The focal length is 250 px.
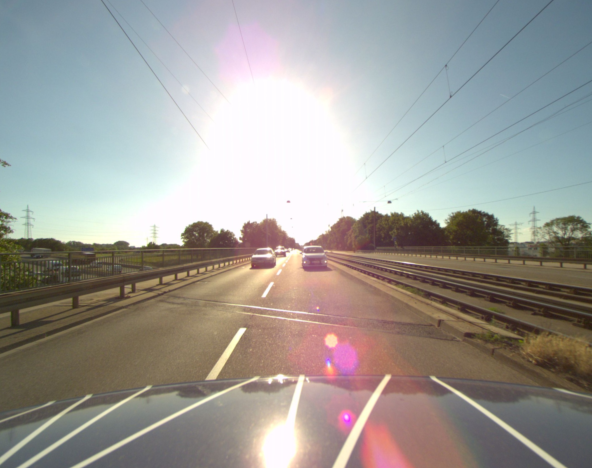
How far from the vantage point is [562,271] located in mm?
14542

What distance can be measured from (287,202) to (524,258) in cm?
2568

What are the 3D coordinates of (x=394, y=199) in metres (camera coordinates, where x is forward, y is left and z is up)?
(34.68, -13.44, 4.63)

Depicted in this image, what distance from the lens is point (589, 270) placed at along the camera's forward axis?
1431 centimetres

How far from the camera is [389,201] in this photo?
34930 mm

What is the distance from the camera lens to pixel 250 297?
841 cm

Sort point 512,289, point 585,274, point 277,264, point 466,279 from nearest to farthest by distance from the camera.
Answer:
1. point 512,289
2. point 466,279
3. point 585,274
4. point 277,264

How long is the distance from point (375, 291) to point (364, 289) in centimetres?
85

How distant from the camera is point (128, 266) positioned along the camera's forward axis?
1350 centimetres

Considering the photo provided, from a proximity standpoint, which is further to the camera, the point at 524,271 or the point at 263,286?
the point at 524,271

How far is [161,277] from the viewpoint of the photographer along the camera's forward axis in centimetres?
984

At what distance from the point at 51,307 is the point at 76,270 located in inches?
243

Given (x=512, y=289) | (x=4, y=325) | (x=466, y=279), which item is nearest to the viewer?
(x=4, y=325)

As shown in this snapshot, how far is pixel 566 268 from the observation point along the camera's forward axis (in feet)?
51.2

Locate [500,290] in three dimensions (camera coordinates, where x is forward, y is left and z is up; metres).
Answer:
(7.92, -6.57, -1.81)

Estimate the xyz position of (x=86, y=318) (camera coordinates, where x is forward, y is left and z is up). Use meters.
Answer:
(5.98, 4.88, -1.99)

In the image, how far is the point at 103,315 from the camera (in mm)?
6252

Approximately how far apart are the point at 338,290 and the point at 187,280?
7494 millimetres

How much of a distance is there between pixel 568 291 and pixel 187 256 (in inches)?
852

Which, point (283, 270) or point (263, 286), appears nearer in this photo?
point (263, 286)

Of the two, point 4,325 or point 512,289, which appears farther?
point 512,289

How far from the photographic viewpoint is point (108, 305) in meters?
7.29

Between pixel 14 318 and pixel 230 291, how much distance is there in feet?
18.0
